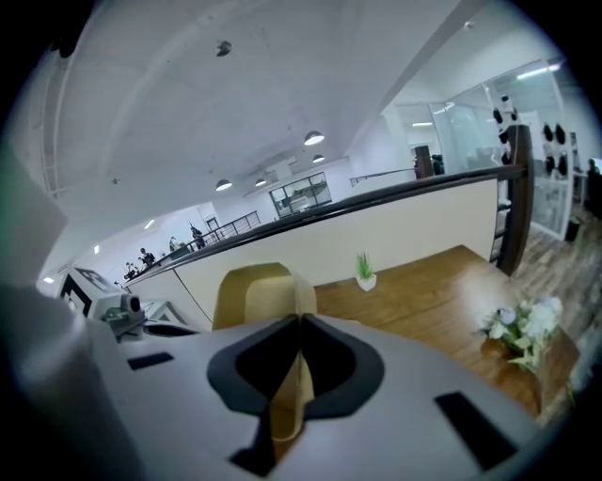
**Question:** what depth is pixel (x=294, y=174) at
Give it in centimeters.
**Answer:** 585.6

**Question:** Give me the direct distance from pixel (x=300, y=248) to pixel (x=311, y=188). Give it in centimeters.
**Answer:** 604.3

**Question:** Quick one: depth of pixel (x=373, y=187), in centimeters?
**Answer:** 176.1

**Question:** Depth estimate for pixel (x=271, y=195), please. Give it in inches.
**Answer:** 245.1

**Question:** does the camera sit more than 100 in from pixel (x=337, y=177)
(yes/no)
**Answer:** Yes

